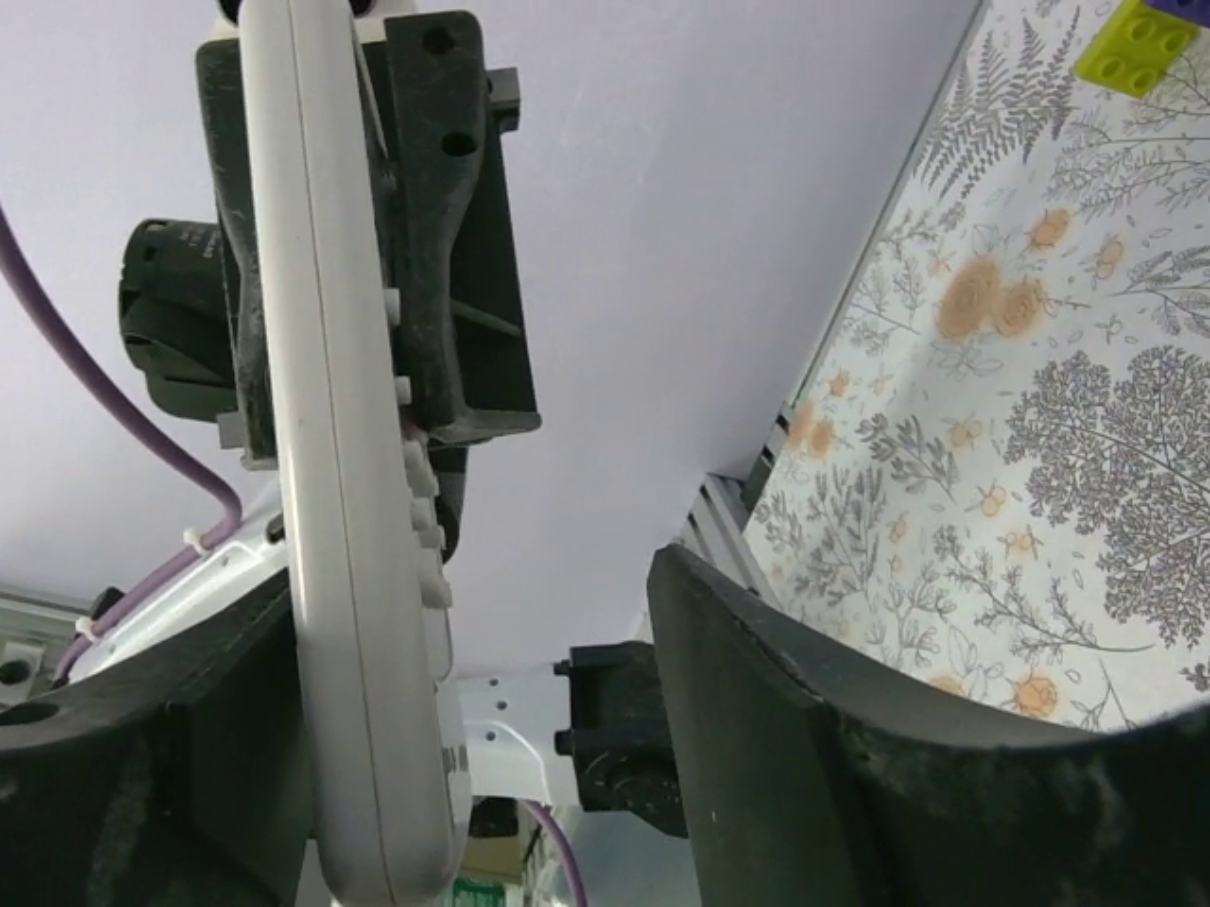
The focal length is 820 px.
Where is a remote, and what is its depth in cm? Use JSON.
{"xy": [345, 473], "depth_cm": 10.4}
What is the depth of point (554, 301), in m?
0.66
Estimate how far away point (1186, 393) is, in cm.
30.1
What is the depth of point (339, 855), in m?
0.10
